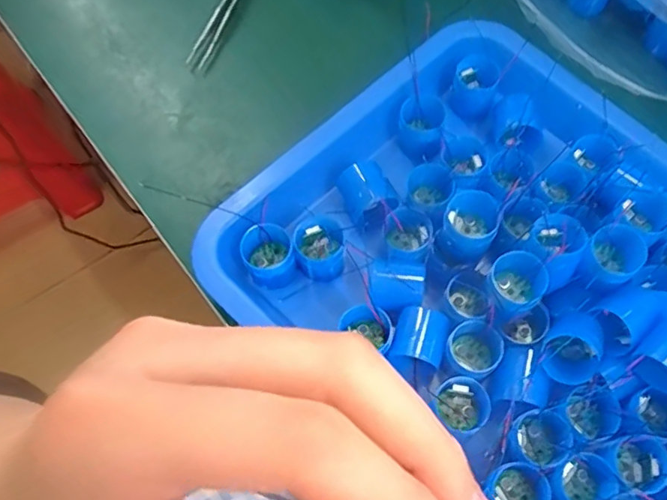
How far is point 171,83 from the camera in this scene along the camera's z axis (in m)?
0.424

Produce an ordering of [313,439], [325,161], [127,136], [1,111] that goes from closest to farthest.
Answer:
[313,439] < [325,161] < [127,136] < [1,111]

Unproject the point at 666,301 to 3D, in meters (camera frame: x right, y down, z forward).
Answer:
(0.179, 0.028, 0.283)

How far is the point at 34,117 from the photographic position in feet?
3.622

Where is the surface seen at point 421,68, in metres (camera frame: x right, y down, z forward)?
(0.059, -0.117, 0.373)

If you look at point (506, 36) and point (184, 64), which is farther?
point (184, 64)

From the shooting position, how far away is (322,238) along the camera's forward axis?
34.0 centimetres

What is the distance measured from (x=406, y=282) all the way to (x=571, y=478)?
13.8 centimetres

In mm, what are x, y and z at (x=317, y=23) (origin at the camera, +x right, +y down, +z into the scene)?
(-9, -174, 457)

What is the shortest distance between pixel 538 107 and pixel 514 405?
7.53 inches

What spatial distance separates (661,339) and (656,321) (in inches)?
0.45

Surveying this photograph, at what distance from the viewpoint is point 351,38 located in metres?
0.454

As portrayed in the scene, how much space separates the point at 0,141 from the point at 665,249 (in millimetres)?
1138

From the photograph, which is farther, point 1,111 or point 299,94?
point 1,111

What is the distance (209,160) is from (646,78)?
0.326 metres

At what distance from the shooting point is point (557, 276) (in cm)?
29.5

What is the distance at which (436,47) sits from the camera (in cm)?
38.0

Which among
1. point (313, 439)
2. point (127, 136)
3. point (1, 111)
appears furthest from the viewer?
point (1, 111)

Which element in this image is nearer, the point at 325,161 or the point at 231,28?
the point at 325,161

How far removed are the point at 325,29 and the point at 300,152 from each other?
155 millimetres

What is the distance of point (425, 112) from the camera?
0.374m

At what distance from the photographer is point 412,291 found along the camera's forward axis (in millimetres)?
316

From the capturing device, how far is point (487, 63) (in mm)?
383
